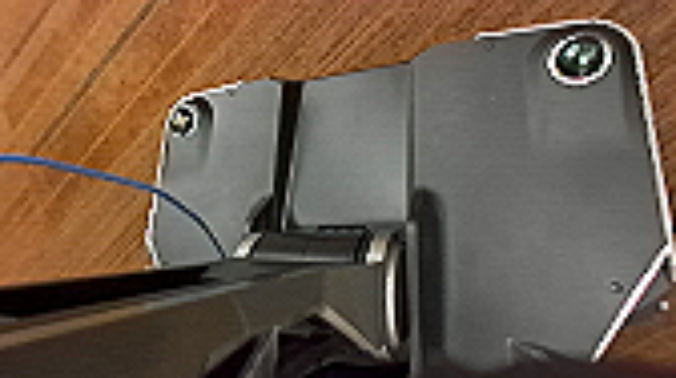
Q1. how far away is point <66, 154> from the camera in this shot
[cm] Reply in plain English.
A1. The camera is 91.8 centimetres from point <66, 154>.

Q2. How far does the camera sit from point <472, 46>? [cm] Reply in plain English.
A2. The camera is 42.1 centimetres from point <472, 46>.

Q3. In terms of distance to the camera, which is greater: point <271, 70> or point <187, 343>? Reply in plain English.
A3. Point <271, 70> is the farther one.

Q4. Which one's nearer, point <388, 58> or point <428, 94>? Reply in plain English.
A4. Point <428, 94> is closer to the camera.

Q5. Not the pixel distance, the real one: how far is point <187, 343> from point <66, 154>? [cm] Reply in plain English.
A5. It comes to 100.1 centimetres.

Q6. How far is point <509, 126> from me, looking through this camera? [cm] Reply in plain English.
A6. It's 39.4 centimetres away.

